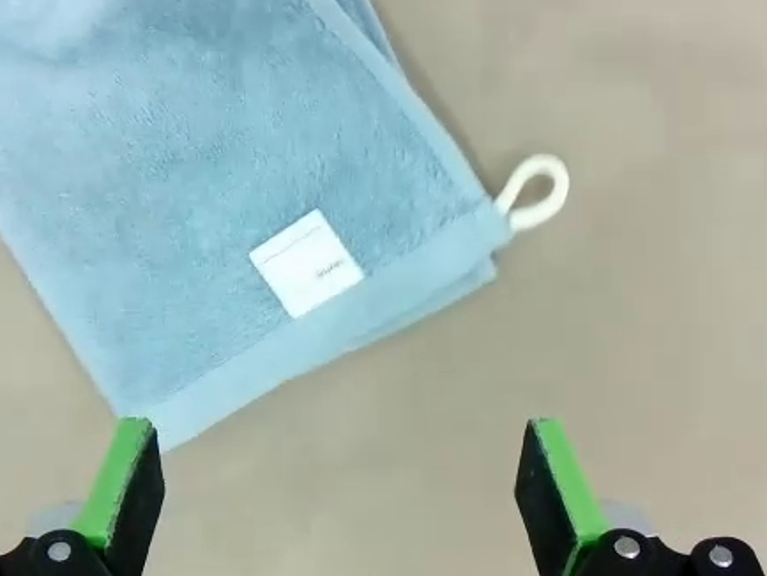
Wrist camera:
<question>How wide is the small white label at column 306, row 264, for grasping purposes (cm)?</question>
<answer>About 3.2 cm across.</answer>
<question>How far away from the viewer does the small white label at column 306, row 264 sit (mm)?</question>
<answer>Roughly 245 mm.</answer>
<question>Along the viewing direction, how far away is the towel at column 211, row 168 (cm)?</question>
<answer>Roughly 23.4 cm.</answer>
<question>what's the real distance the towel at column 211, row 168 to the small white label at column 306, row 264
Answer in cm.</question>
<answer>Around 5.1 cm.</answer>
